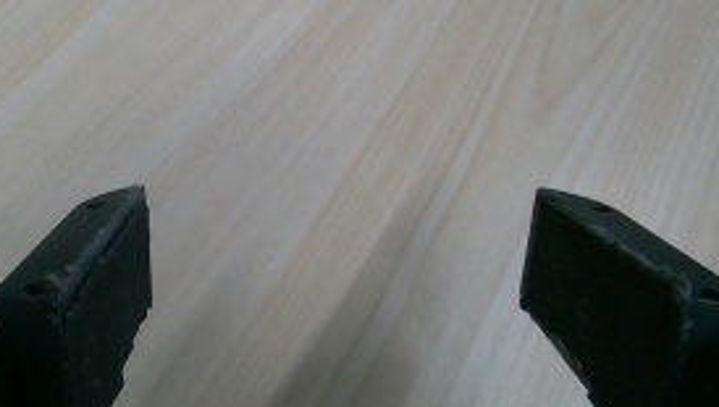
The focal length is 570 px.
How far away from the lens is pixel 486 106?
0.549 ft

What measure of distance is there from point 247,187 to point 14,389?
0.283 ft

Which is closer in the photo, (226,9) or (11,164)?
(11,164)

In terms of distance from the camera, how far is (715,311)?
71 millimetres

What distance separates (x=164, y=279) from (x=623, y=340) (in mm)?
93

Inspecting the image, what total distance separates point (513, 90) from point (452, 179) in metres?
0.037

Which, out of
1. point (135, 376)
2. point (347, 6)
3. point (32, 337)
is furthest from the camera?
point (347, 6)

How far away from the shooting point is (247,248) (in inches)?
5.33

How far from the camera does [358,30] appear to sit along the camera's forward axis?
0.168m

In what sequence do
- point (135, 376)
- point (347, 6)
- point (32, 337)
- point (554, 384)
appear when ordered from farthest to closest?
point (347, 6)
point (554, 384)
point (135, 376)
point (32, 337)

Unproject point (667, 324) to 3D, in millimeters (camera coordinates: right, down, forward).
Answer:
(36, 14, 73)

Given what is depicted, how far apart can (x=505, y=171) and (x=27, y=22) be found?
13.7cm

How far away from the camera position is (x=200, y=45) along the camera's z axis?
0.154 meters

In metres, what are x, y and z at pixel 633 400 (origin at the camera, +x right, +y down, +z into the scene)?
(0.035, 0.025, 0.078)

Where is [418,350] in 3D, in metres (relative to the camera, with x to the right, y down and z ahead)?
(0.013, 0.034, 0.136)

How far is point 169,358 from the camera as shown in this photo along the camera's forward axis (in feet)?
0.400

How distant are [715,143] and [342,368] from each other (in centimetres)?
13.2

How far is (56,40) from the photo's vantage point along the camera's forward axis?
0.144 metres

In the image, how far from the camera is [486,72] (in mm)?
172

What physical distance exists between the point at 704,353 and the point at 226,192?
102 mm

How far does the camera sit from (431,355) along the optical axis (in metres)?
0.136

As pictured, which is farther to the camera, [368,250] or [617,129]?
[617,129]

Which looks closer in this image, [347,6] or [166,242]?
[166,242]
